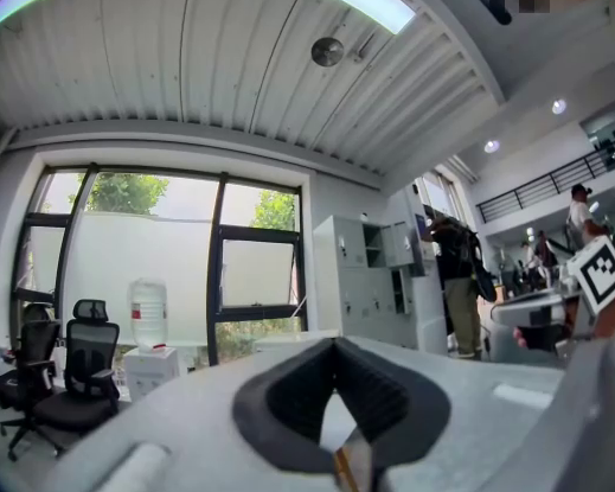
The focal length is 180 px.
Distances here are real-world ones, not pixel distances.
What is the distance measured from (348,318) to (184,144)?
2189 mm

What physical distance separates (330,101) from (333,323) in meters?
1.944

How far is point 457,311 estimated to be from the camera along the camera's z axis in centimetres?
147.6

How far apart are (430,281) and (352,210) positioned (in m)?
1.233

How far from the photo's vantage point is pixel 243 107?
1425mm

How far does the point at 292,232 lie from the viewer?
2023 mm

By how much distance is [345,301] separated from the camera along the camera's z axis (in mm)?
1252

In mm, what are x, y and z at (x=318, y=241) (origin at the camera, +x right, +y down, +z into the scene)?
(98, -44, 1646)

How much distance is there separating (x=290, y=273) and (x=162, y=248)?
1.345m

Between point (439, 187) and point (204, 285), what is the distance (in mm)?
5923

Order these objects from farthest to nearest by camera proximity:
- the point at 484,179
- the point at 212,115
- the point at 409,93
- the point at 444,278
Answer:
the point at 484,179
the point at 444,278
the point at 212,115
the point at 409,93

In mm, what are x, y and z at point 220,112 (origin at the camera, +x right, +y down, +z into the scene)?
(-856, -1275, 1433)

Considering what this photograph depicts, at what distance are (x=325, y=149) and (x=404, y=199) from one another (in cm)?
164.2

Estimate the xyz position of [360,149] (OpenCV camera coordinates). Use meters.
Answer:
(0.631, -1.190, 1.990)

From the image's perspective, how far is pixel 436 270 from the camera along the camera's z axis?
2550 millimetres

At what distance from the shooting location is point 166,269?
1.470 metres

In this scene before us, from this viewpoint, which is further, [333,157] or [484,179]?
[484,179]

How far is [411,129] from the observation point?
1632 millimetres

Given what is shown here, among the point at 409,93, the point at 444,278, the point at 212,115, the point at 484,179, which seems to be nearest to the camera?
the point at 409,93

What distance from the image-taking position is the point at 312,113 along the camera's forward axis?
1.535 m

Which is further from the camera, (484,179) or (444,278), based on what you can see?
(484,179)

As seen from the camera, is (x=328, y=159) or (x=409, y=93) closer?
(x=409, y=93)

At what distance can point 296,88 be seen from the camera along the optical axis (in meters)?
1.282
